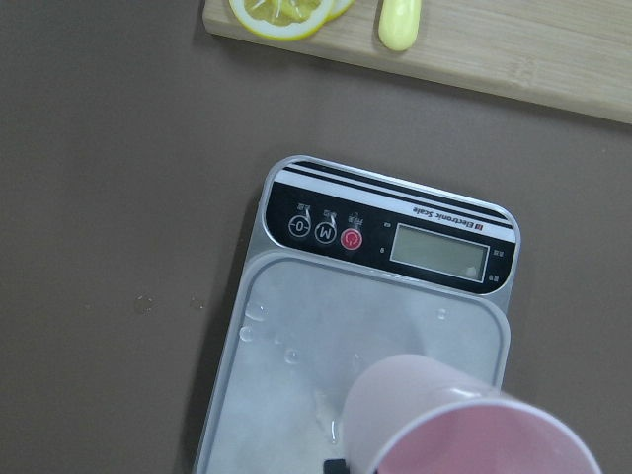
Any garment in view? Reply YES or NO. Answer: NO.
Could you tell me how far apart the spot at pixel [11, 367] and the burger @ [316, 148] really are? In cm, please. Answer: I can't spot any burger.
i need the depth for the spot at pixel [124, 238]
In cm, please. Answer: 25.9 cm.
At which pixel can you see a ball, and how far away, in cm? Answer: I'd need a view that shows the ball, and this one doesn't.
For this image, determine the depth of the scale @ [295, 376]. In cm, please. Answer: 22.8 cm.
